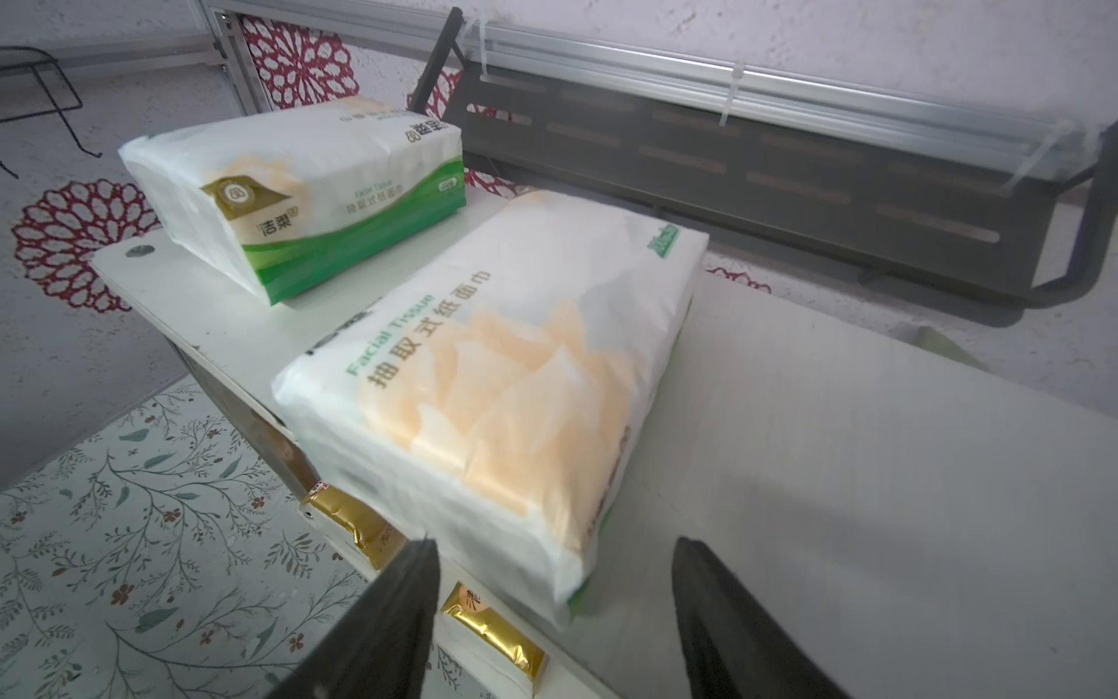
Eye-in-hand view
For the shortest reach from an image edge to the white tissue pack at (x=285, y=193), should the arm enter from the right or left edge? left
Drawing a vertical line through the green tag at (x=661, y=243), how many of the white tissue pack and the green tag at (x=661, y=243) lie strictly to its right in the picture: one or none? none
